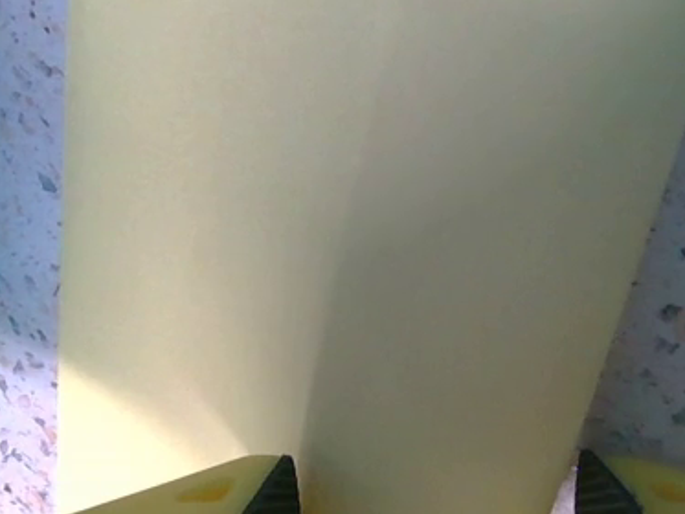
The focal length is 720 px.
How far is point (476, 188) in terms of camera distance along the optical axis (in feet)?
0.29

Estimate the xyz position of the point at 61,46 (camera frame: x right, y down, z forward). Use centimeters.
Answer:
(-4.4, -3.3, 11.7)

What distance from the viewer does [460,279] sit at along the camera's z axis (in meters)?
0.09

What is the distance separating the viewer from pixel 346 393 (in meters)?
0.11

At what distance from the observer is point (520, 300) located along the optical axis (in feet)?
0.29

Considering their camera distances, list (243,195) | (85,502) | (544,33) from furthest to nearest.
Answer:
1. (85,502)
2. (243,195)
3. (544,33)

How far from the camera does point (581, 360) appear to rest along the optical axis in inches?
3.47

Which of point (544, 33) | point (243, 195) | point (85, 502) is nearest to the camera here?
point (544, 33)

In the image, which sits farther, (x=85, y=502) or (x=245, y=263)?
(x=85, y=502)

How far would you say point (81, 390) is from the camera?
0.14 metres

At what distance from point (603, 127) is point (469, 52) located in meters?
0.02

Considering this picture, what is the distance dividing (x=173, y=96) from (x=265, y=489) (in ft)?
0.19

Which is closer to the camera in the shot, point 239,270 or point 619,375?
point 619,375

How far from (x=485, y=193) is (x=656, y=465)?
0.04 m

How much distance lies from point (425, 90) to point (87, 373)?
83 millimetres

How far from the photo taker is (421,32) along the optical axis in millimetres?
86

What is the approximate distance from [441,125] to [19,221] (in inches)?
3.26

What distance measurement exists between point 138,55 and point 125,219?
2.6 centimetres

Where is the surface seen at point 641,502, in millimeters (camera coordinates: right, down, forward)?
(31, 25, 72)

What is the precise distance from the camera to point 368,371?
10.3 cm

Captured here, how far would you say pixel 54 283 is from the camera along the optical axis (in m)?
0.13

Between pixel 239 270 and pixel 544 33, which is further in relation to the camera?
pixel 239 270

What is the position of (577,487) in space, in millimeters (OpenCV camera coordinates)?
(31, 30, 93)
